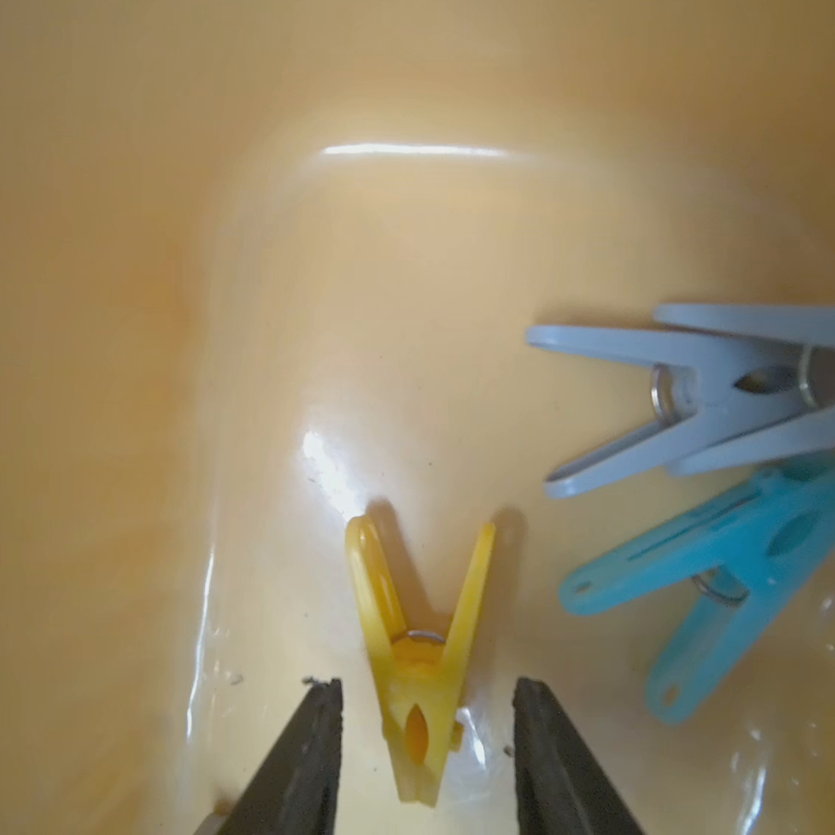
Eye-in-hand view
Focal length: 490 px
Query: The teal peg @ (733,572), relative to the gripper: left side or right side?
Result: Confirmed: right.
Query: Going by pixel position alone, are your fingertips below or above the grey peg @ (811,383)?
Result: The fingertips appear below the grey peg @ (811,383) in the shot.
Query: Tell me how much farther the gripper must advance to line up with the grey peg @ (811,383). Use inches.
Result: Roughly 0.6 inches ahead of the tips.
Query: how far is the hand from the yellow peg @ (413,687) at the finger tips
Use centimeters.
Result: approx 0.7 centimeters
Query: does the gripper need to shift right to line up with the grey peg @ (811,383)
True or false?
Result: True
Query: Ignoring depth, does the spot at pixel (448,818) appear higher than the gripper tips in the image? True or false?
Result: False.
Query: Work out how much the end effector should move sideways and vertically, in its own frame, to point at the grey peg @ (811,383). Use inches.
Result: Go 2.5 inches right and 2.2 inches up.
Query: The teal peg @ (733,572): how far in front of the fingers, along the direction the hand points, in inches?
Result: Estimated 0.3 inches.
